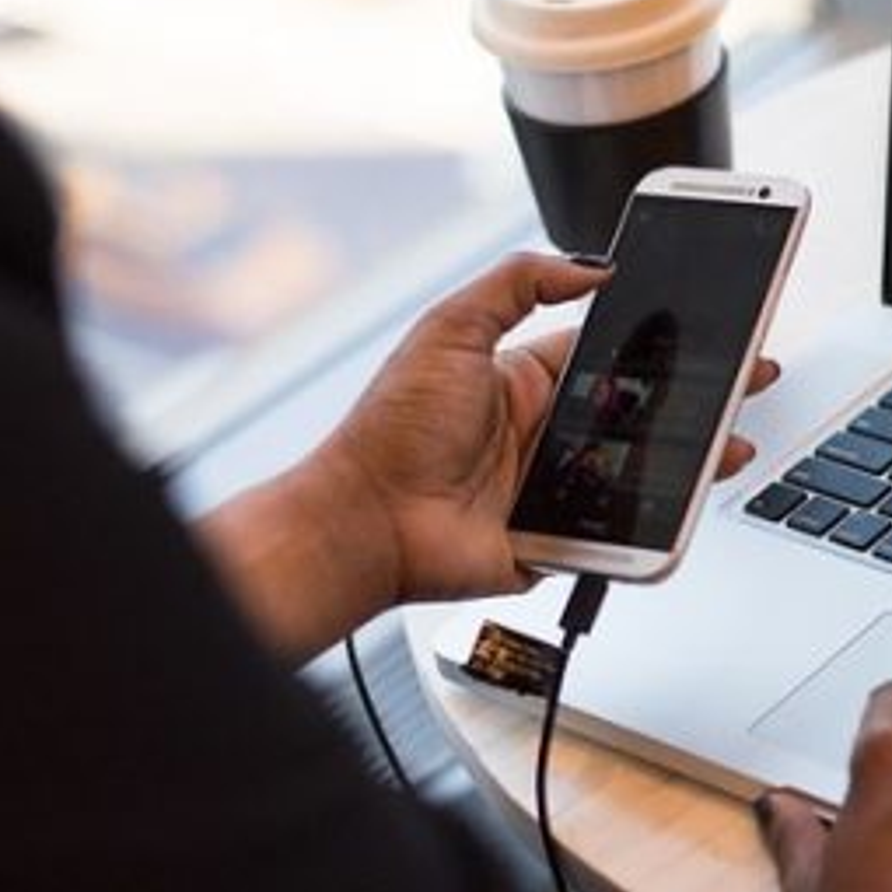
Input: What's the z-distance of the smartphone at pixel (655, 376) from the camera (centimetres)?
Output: About 143.8 centimetres
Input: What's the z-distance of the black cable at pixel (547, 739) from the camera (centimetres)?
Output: About 138.2 centimetres
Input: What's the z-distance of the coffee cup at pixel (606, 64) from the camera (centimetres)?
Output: About 161.2 centimetres
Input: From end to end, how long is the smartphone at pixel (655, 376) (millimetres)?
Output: About 143 millimetres
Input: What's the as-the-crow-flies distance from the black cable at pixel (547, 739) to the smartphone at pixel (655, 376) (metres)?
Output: About 0.132 metres
